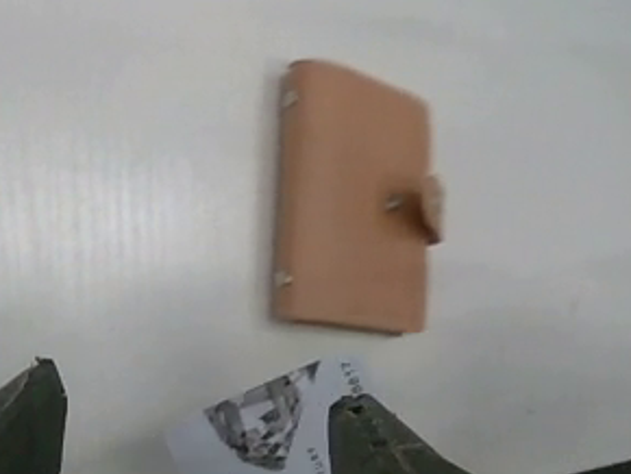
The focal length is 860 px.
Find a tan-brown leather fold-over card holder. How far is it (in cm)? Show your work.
Pixel: (355, 194)
Endpoints: (353, 328), (365, 76)
Size in the image = sqrt((365 - 353)**2 + (328 - 76)**2) = 252 px
True size ~ 10.5 cm
Distance from the camera = focal length * true size / size in the image = 860 * 10.5 / 252 = 35.8 cm
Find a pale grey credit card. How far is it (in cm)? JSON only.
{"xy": [251, 455], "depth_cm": 21.0}
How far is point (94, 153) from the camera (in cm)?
30.3
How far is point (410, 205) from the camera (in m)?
0.363
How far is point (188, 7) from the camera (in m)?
0.329
